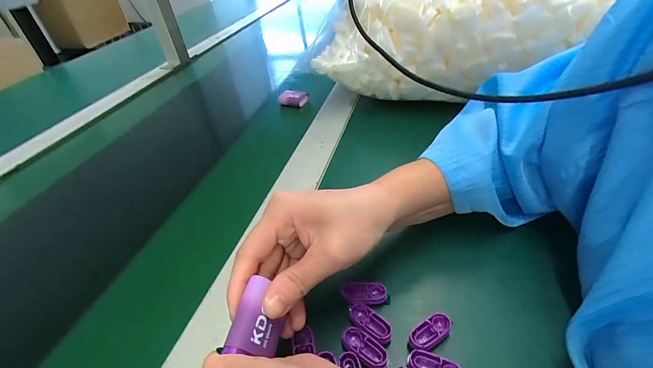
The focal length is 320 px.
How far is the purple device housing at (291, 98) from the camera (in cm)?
54.7
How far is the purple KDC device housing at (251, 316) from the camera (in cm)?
19.3
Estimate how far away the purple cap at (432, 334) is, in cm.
22.6
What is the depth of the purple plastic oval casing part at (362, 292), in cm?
25.3
